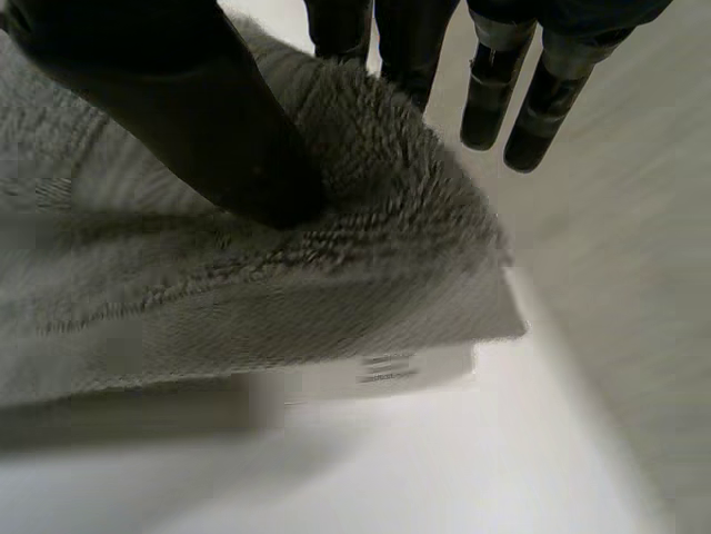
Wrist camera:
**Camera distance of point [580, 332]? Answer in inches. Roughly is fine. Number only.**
21

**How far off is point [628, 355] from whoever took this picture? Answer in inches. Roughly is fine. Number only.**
20

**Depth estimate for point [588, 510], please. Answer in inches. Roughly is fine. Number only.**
17

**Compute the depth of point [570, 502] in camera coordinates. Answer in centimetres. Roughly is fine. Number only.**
43

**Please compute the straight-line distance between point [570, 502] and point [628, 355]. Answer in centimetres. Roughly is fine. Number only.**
18

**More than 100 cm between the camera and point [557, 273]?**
no

